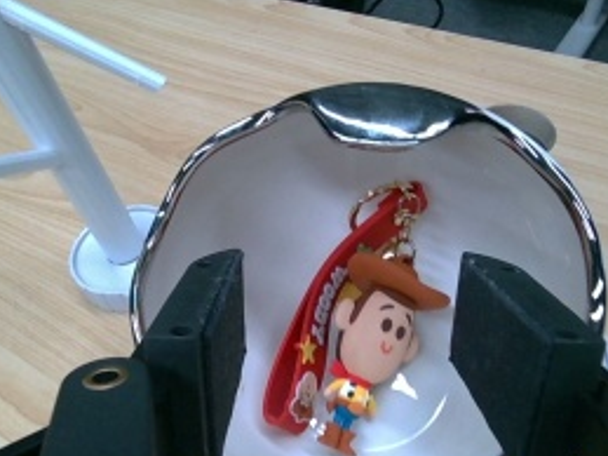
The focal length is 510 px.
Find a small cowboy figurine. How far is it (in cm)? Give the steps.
Position in the image: (374, 318)
Opposite edges: (326, 400), (410, 264)
Apparent span = √((410 − 326)² + (400 − 264)²) = 160 px
Physical span ≈ 5.7 cm
Depth = focal length × physical span ÷ apparent span = 510 × 5.7 ÷ 160 = 18.2 cm
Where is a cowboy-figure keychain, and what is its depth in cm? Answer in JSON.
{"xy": [369, 259], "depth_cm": 18.6}
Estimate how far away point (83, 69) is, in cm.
38.5
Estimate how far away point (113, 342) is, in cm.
24.5
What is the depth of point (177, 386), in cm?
7.4
